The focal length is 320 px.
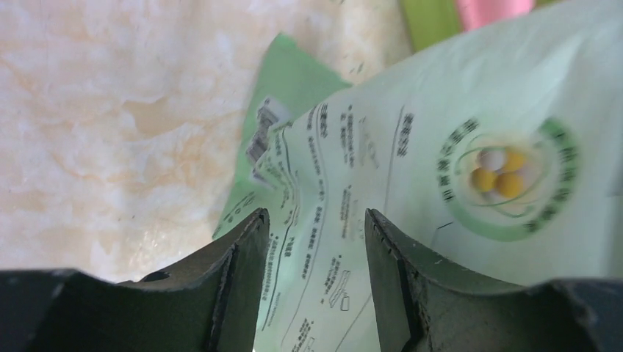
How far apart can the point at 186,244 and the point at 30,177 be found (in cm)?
11.4

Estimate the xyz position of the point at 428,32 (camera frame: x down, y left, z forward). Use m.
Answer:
(-0.133, -0.104, 0.293)

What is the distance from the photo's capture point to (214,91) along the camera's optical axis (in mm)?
255

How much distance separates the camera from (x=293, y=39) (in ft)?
0.906

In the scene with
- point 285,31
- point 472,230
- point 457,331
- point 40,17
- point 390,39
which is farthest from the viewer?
point 390,39

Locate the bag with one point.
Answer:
(441, 110)

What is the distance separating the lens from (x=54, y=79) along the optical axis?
0.209 metres

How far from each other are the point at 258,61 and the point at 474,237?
0.717 feet

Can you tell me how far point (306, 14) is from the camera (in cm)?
27.8

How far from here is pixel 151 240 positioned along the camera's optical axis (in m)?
0.252

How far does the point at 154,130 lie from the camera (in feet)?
0.789

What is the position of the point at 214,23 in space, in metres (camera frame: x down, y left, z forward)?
(-0.119, 0.080, 0.246)

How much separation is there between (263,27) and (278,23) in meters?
0.014

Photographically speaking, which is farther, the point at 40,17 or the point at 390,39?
the point at 390,39

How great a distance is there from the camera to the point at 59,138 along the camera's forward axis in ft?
0.705

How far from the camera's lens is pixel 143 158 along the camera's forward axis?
9.45 inches

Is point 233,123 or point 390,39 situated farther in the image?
point 390,39

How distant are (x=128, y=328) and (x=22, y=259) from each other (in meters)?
0.250
